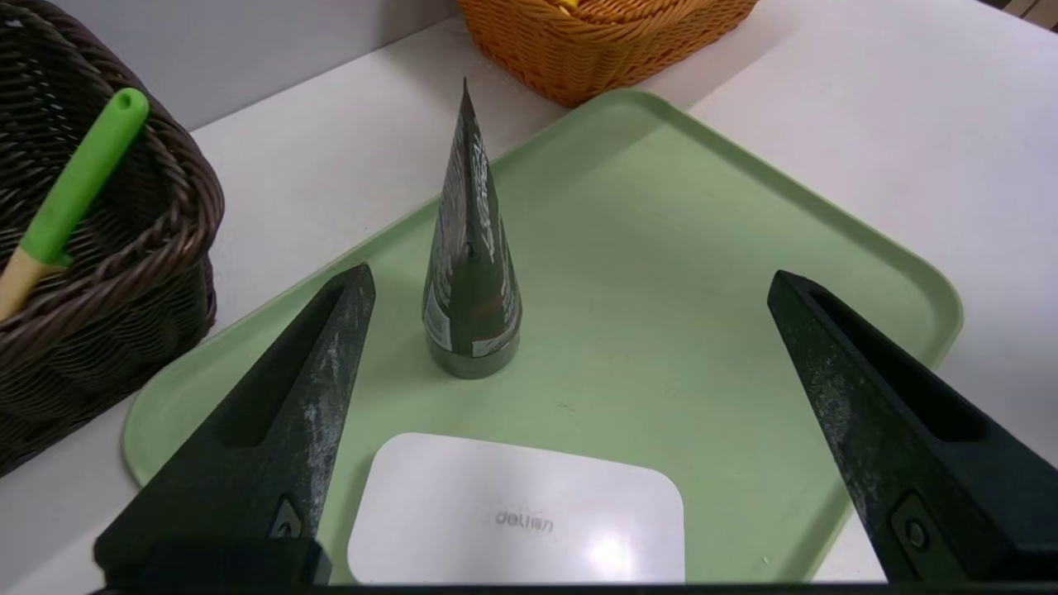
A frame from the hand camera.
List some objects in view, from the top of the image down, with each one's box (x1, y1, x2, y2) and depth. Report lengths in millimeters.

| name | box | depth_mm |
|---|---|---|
| dark brown wicker basket | [0, 0, 223, 474] | 178 |
| orange wicker basket | [459, 0, 756, 107] | 337 |
| dark green squeeze tube | [422, 79, 522, 378] | 197 |
| green handled peeler | [0, 88, 150, 321] | 207 |
| green tray | [124, 90, 961, 583] | 323 |

